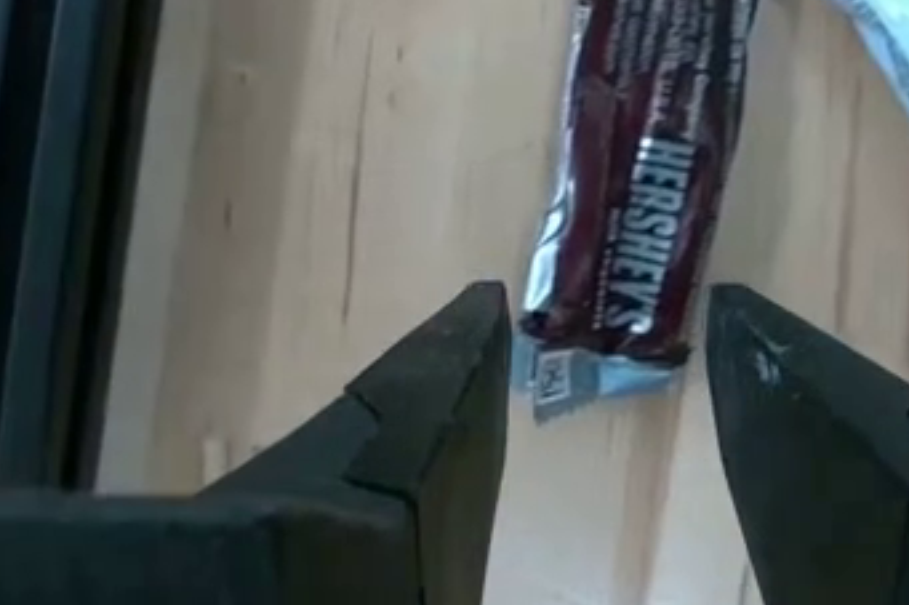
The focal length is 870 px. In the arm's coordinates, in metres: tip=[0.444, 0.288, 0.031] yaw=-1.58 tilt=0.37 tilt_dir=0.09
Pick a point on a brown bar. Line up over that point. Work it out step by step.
Brown bar: at (643, 235)
Spot straight below the gripper: (611, 305)
Error right in the image ≈ 0.005 m
Error up in the image ≈ 0.010 m
Image right, in the arm's axes = (cos(yaw), sin(yaw)) = (cos(-1.58), sin(-1.58)) = (-0.009, -1.000)
Image up, in the arm's axes = (-sin(yaw), cos(yaw)) = (1.000, -0.009)
Move = error right × image right + error up × image up = 0.005 × (-0.009, -1.000) + 0.010 × (1.000, -0.009) = (0.010, -0.005) m
Target = tip + move = (0.444, 0.288) + (0.010, -0.005) = (0.454, 0.283) m
Distance to move = √(0.010² + (-0.005)²) = 0.011 m
Lined up to begin with (within 0.02 m)? 0.011 < 0.02, so yes
